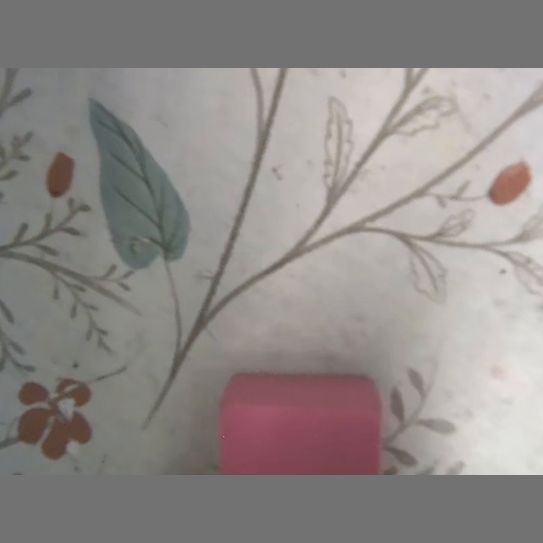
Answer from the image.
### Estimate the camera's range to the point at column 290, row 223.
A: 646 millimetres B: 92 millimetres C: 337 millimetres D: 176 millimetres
B

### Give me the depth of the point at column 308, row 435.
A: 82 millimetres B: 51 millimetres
A

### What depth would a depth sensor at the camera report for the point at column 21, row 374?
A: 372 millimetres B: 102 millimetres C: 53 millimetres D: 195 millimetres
B

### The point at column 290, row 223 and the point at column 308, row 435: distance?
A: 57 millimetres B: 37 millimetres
B

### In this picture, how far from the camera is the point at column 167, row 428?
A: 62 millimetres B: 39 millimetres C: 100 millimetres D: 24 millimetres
C

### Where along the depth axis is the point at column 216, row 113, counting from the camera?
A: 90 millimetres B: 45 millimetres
A

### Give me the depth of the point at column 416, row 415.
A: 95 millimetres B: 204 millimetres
A

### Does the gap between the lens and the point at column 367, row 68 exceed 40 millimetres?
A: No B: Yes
B

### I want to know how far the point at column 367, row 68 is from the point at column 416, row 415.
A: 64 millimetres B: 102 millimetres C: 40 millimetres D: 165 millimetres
A

